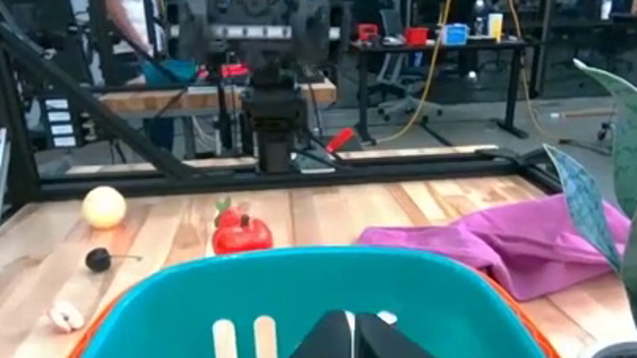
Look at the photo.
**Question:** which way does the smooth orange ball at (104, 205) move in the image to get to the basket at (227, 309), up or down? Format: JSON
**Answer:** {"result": "down"}

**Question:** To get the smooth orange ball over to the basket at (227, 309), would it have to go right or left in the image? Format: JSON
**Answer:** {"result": "right"}

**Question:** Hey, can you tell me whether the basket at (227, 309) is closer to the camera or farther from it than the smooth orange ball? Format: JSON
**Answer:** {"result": "closer"}

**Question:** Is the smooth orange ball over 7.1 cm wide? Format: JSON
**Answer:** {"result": false}

